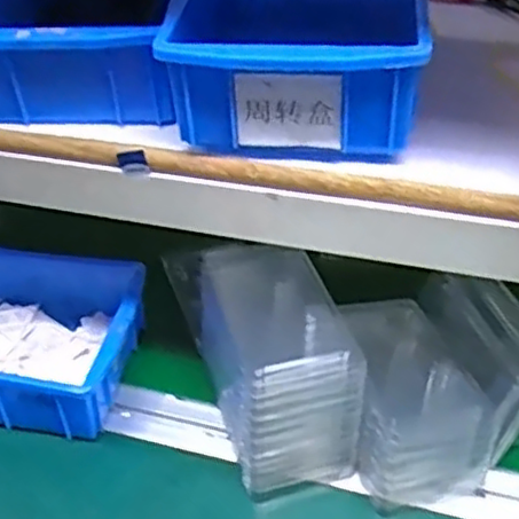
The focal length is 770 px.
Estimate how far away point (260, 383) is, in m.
0.495
